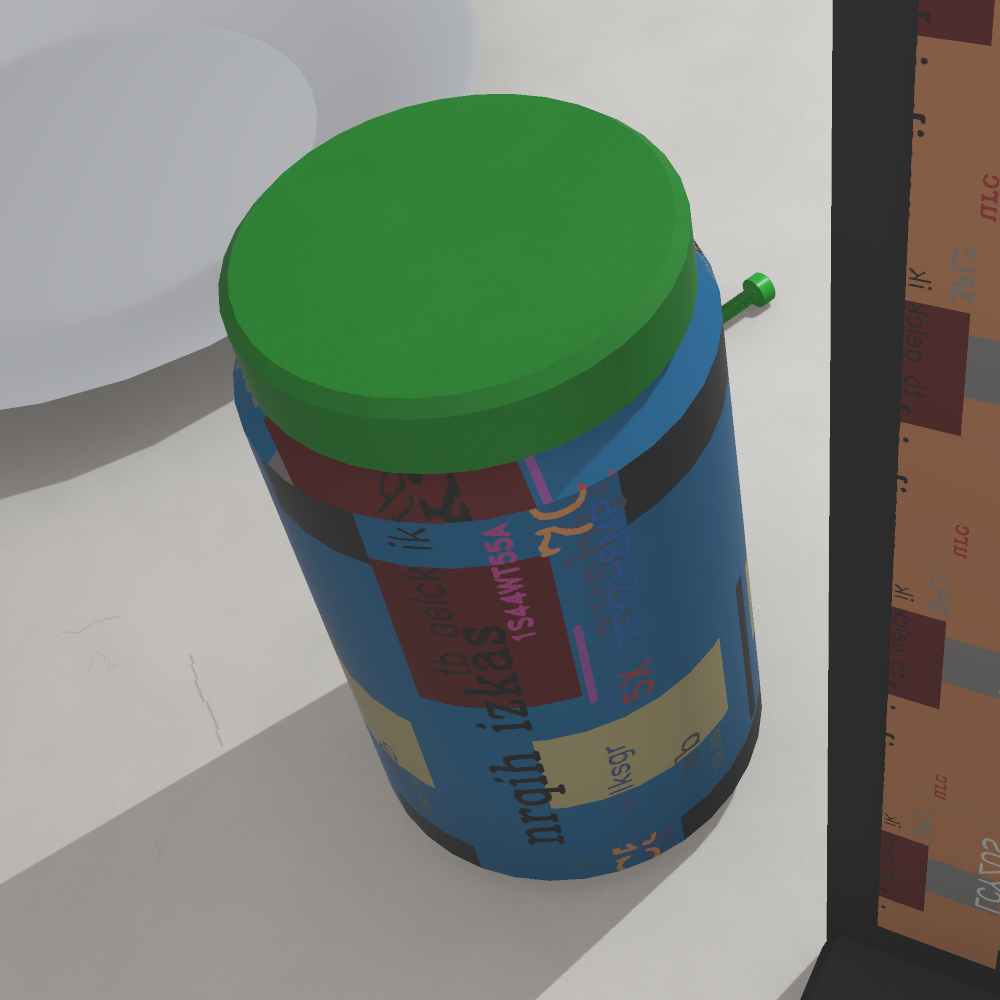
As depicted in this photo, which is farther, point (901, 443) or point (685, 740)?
point (685, 740)

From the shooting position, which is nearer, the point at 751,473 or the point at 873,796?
the point at 873,796

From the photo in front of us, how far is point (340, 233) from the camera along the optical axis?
0.254 meters

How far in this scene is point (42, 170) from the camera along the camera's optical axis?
49.5 cm

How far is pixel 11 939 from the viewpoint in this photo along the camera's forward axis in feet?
1.099

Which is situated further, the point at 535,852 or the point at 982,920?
the point at 535,852

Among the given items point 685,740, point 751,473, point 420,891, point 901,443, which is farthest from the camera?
point 751,473

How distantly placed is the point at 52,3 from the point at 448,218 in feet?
1.127

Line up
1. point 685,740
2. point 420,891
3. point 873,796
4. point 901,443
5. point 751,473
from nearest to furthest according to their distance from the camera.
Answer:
1. point 901,443
2. point 873,796
3. point 685,740
4. point 420,891
5. point 751,473

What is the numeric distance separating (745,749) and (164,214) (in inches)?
9.44

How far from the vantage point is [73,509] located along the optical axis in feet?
1.342

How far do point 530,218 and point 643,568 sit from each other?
0.179 feet

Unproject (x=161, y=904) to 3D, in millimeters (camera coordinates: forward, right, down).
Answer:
(334, -66, 79)

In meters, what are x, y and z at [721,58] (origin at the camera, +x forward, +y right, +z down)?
(0.481, 0.062, -0.124)

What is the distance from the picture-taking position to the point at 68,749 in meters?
0.363

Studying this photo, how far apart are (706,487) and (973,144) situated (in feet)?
0.309

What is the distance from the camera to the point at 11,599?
39.4cm

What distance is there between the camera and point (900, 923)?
0.281 m

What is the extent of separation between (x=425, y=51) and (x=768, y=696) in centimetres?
22.5

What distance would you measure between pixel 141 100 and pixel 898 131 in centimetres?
37.1

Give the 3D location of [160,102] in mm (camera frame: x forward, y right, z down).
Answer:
(508, -100, -117)

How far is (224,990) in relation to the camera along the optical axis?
0.320 meters

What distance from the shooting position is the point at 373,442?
23.4cm
